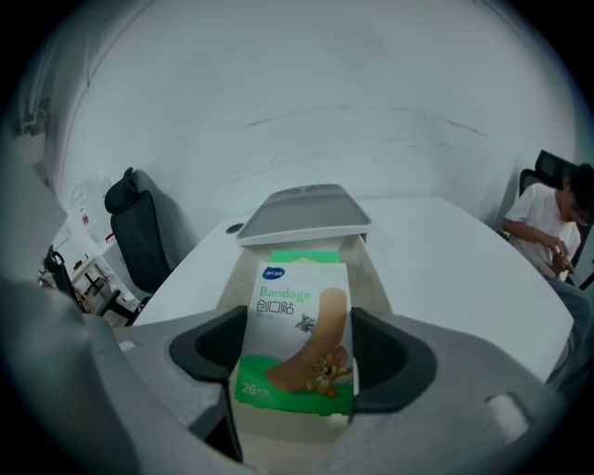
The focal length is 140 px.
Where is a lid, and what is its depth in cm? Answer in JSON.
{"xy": [314, 211], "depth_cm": 23.0}
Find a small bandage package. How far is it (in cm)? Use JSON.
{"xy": [295, 362], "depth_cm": 8.0}
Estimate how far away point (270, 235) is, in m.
0.187
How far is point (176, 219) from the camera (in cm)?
57.6
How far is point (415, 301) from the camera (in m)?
0.154
